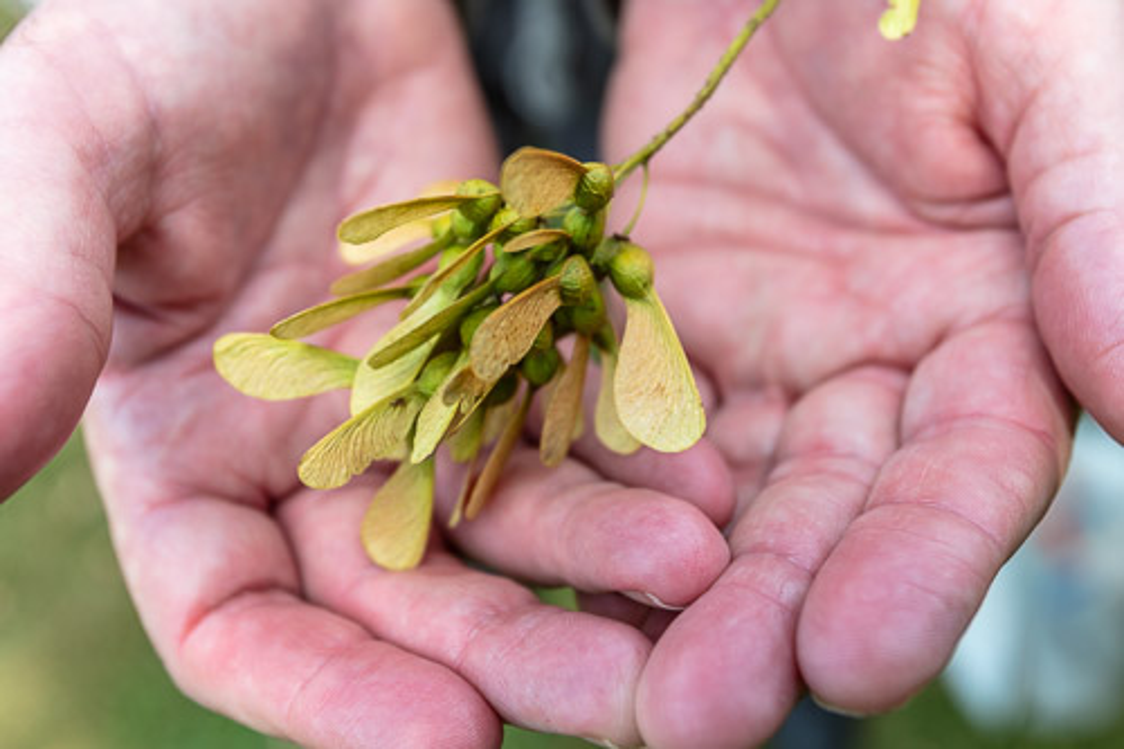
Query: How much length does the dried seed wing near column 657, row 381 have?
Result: Approximately 0.8 inches.
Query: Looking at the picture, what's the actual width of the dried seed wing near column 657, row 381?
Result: Approximately 0.4 inches.
